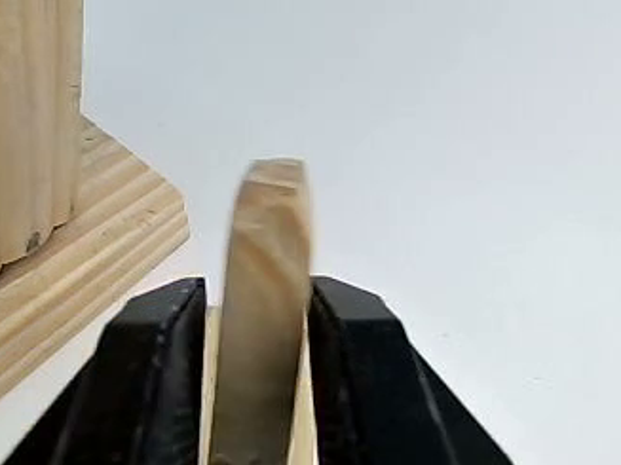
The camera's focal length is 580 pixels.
Which of the spot at pixel (285, 204) and the spot at pixel (185, 224) is at the greater distance from the camera?
1. the spot at pixel (285, 204) 2. the spot at pixel (185, 224)
-> 2
For the log: distance between the spot at pixel (285, 204) and the spot at pixel (54, 245)?
1. 12 centimeters 2. 5 centimeters 3. 26 centimeters
-> 1
What distance separates the spot at pixel (190, 372) from the spot at pixel (401, 334)?
1. 6 centimeters 2. 3 centimeters
-> 2
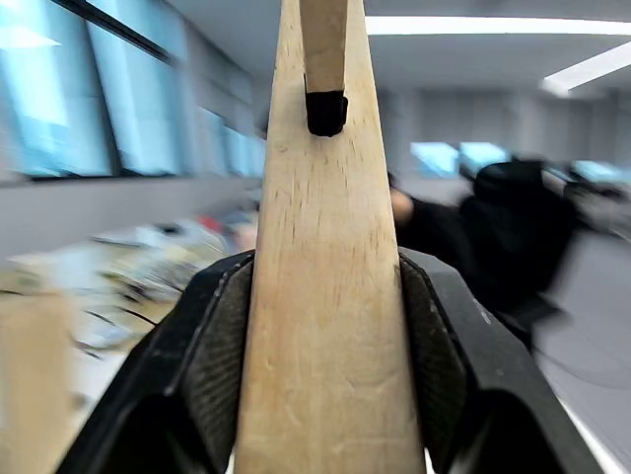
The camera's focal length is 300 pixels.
Which of the spot at pixel (275, 459) and the spot at pixel (6, 319) is at the greater distance from the camera?
1. the spot at pixel (6, 319) 2. the spot at pixel (275, 459)
-> 1
For the log: distance between the spot at pixel (6, 319) and the spot at pixel (301, 257)?
1. 20 centimeters 2. 31 centimeters 3. 50 centimeters 4. 79 centimeters
-> 2
What distance separates the spot at pixel (430, 304) from the spot at pixel (335, 363)?
1. 13 centimeters 2. 3 centimeters 3. 28 centimeters 4. 6 centimeters
-> 2
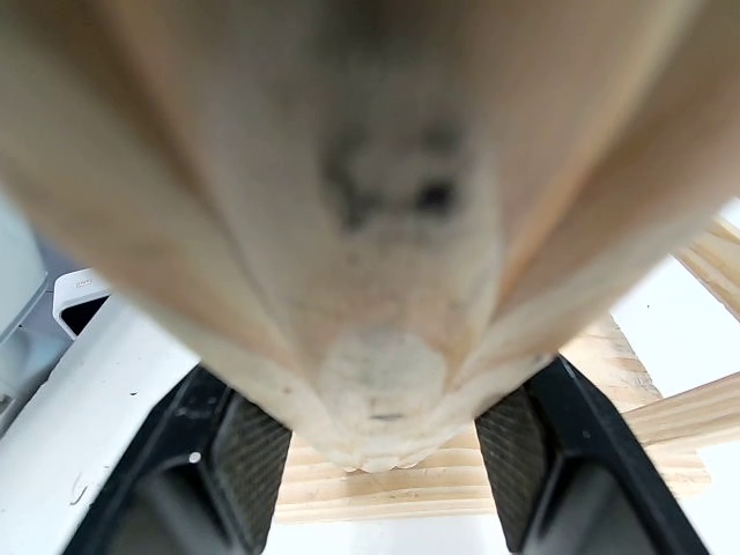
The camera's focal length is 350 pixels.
Which of the spot at pixel (222, 170) and the spot at pixel (106, 422) is at the greater distance from the camera?
1. the spot at pixel (222, 170) 2. the spot at pixel (106, 422)
-> 2
For the log: distance between the spot at pixel (676, 319) and the spot at pixel (72, 458)?
1. 42 centimeters 2. 9 centimeters 3. 25 centimeters 4. 15 centimeters
-> 1
What distance separates the spot at pixel (222, 170) from the spot at pixel (575, 390)?
1. 6 centimeters 2. 4 centimeters
-> 1
